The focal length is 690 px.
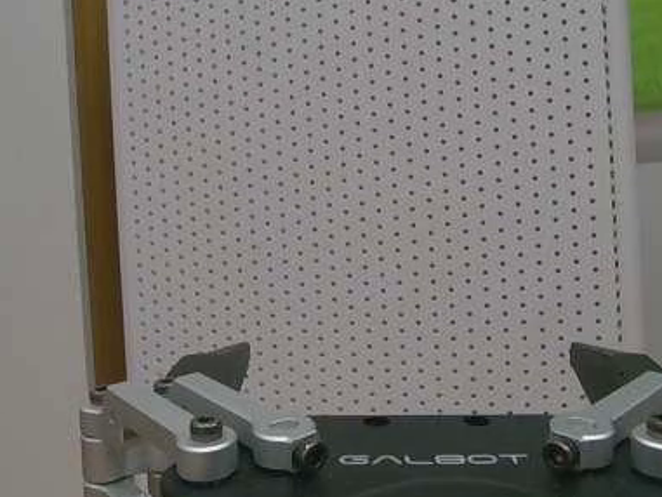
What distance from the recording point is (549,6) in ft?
1.978

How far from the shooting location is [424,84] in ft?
2.110

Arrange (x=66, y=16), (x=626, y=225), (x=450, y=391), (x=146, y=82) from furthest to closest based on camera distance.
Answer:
(x=66, y=16), (x=146, y=82), (x=450, y=391), (x=626, y=225)

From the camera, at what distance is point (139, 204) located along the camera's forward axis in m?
0.748

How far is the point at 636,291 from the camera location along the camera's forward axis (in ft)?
2.013

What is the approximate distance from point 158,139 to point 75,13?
0.714ft

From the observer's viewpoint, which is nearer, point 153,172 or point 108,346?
point 153,172

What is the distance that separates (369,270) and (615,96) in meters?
0.284

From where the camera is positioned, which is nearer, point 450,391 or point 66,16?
point 450,391

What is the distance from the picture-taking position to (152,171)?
0.740 metres

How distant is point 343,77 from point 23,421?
0.576m

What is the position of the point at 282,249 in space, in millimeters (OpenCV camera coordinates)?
(-49, 1, 703)

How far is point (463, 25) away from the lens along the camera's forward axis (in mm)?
627

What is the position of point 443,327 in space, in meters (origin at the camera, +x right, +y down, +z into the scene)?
(0.109, 0.076, 0.661)

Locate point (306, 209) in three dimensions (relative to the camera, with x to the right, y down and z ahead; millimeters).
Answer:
(-24, -39, 691)

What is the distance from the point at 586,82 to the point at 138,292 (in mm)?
509

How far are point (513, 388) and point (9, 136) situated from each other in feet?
2.132

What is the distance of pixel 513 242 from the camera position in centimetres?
63.3

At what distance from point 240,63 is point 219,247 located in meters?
0.192

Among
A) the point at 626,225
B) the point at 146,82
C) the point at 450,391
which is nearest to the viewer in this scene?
the point at 626,225

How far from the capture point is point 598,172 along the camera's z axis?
0.605 m

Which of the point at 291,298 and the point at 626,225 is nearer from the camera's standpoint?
the point at 626,225

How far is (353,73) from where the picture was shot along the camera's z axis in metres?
0.663
